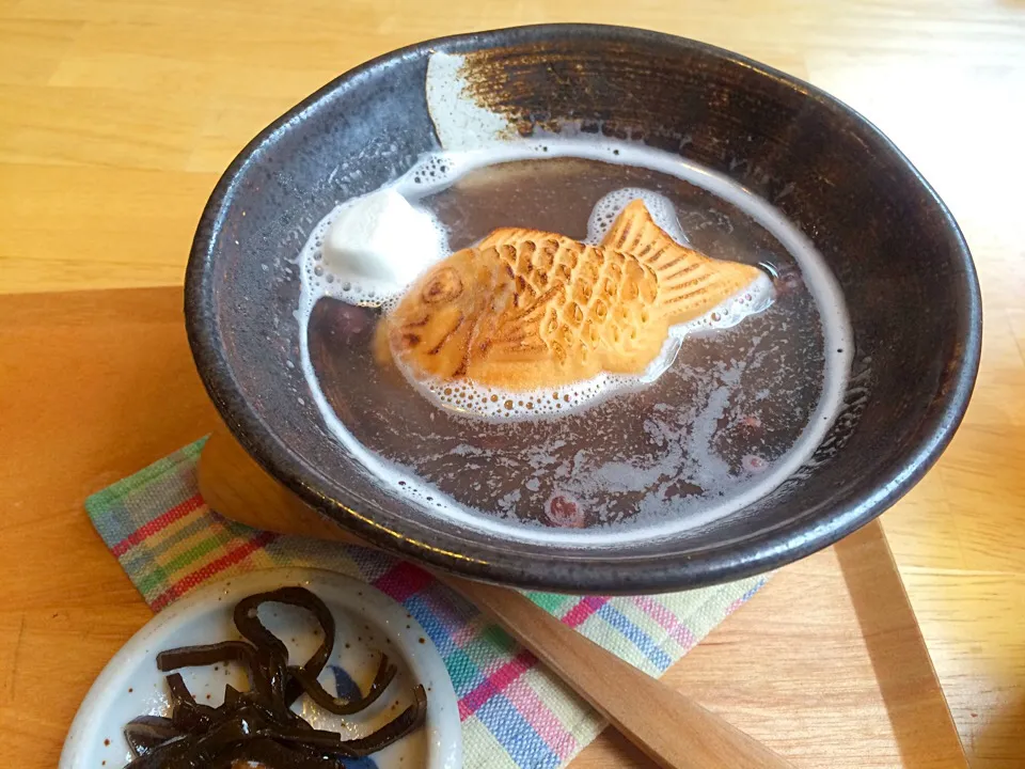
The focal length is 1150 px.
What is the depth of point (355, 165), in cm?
29.9
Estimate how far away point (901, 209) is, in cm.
27.2
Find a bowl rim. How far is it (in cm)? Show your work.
Position in the image: (574, 568)
Edges: (185, 312), (953, 429)
Span in the image = √((953 - 185)² + (429 - 312)²) = 777 px
Physical span ≈ 14.8 cm
Depth = focal length · physical span / span in the image = 1150 · 14.8 / 777 = 21.9 cm
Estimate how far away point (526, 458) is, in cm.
25.5
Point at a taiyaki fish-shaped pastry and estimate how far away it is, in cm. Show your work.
Position in the image: (556, 305)
Edges: (380, 338), (758, 270)
Span in the image = √((758 - 380)² + (338 - 270)²) = 384 px
Physical span ≈ 9.0 cm
Depth = focal length · physical span / span in the image = 1150 · 9.0 / 384 = 27.0 cm
